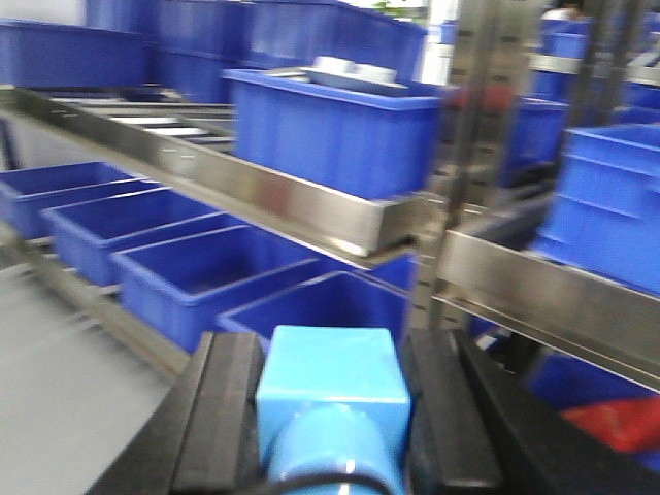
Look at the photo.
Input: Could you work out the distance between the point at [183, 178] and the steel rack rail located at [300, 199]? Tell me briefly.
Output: roughly 0.33 meters
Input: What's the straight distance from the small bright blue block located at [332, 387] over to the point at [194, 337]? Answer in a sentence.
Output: The distance is about 1.25 meters.
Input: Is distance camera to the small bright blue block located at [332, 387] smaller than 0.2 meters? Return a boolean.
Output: true
